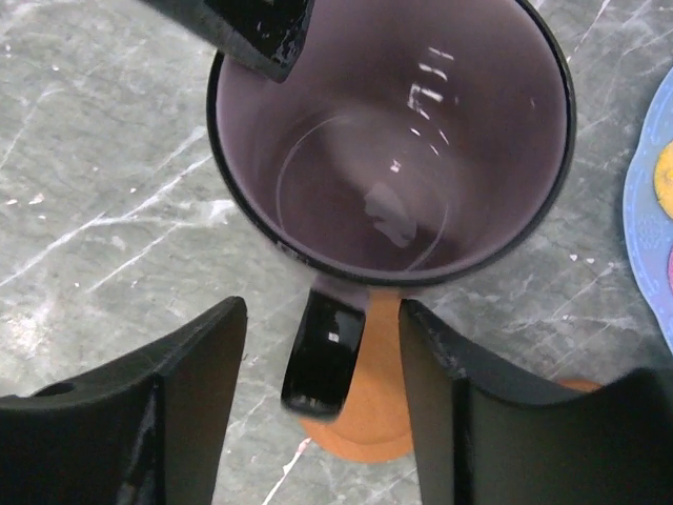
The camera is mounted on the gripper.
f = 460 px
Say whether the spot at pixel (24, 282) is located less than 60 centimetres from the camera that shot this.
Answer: Yes.
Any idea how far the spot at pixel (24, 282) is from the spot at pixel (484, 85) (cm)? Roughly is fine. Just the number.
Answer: 24
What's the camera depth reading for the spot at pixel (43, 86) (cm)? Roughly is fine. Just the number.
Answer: 24
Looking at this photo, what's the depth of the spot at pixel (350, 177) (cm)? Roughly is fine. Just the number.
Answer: 18
